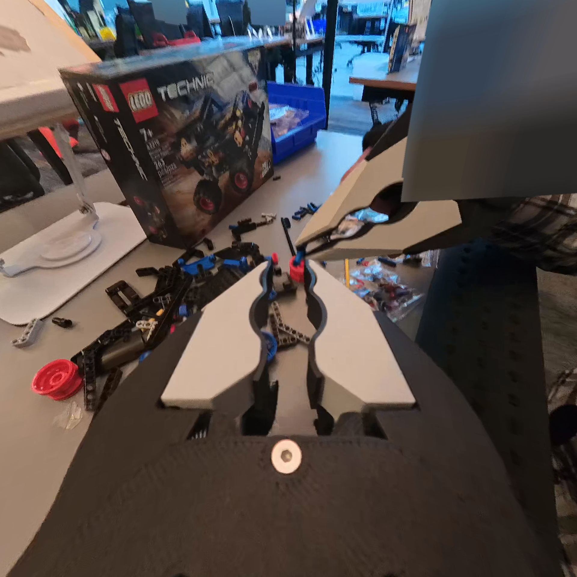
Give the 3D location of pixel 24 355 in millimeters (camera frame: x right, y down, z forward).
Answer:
(-269, 68, 247)

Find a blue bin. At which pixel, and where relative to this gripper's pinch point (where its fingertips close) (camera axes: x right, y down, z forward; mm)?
(295, 120), offset (15, -371, 405)

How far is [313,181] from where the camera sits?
471 mm

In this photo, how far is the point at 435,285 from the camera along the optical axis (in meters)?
0.276

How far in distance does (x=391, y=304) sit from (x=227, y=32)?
164.09 inches

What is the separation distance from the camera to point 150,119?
0.796 feet

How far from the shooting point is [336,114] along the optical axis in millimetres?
3051

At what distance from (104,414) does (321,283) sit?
8.6 centimetres

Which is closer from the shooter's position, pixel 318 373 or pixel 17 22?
pixel 318 373

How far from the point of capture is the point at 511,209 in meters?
0.152

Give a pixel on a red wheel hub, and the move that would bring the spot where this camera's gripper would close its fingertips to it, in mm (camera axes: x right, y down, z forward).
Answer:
(56,378), offset (-207, 96, 64)

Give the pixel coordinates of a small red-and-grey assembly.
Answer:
(295, 270)

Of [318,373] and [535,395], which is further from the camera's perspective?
[535,395]

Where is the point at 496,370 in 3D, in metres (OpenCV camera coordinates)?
(0.175, 0.069, 0.203)

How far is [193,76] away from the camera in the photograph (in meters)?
0.269

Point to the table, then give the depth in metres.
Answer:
(331, 146), 0.584 metres

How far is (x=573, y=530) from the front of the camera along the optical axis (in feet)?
0.525

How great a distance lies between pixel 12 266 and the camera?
0.321 metres

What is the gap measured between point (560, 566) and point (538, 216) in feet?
0.823

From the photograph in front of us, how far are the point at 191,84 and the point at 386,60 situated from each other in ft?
6.871

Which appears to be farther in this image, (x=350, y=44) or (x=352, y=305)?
(x=350, y=44)
